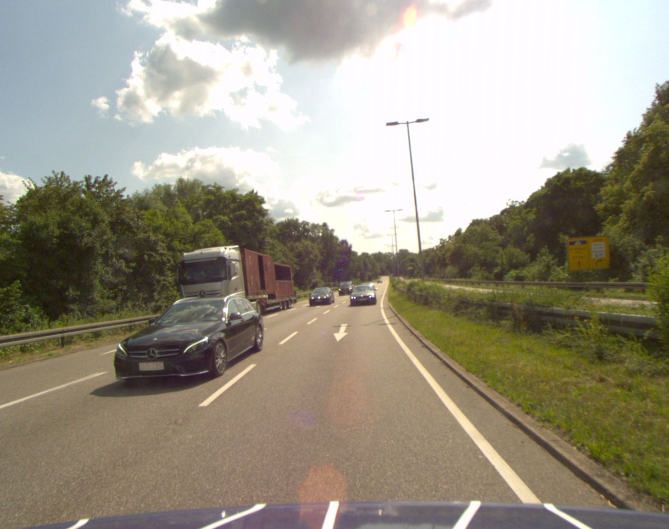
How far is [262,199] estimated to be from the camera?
53.9 metres

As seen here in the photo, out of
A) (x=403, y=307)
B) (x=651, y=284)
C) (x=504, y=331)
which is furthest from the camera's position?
(x=403, y=307)

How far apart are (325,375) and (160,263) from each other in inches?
875

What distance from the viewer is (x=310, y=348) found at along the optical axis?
11.1m

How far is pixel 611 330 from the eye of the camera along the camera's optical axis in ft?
20.3

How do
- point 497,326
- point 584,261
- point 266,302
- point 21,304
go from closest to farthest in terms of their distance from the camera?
1. point 497,326
2. point 21,304
3. point 266,302
4. point 584,261

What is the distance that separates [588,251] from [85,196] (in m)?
30.9

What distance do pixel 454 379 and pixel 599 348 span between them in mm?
2239

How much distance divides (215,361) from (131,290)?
18.7m

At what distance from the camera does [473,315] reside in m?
12.6

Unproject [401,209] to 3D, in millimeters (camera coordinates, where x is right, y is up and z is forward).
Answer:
(8402, 6726, 52809)

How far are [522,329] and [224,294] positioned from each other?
1381 cm

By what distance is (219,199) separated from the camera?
4820cm

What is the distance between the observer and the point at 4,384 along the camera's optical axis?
912 cm

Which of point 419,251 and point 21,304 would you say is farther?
point 419,251

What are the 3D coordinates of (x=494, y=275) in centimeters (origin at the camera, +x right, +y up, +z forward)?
(2173, -157, 5668)

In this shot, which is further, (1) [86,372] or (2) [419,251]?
(2) [419,251]

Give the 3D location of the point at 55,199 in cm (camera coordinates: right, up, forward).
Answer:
(-1416, 326, 2149)

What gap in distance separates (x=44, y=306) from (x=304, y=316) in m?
12.2

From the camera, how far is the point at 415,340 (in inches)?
449

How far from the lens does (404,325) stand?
14.8 metres

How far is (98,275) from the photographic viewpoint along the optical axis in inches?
796

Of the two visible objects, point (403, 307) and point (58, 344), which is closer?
point (58, 344)
